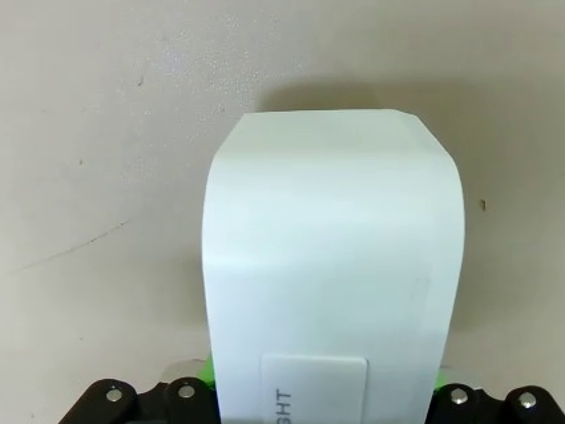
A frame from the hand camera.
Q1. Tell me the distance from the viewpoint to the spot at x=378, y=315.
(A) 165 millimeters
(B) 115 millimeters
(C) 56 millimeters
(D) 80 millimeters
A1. D

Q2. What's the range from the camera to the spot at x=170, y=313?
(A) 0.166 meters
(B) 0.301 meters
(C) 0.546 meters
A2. A

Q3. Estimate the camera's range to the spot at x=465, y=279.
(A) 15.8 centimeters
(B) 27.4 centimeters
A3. A

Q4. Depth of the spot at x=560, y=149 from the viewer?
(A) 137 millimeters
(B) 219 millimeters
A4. A

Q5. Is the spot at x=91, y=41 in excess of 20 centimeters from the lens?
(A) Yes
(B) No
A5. B

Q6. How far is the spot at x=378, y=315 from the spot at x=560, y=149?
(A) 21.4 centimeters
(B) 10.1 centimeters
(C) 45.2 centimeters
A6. B

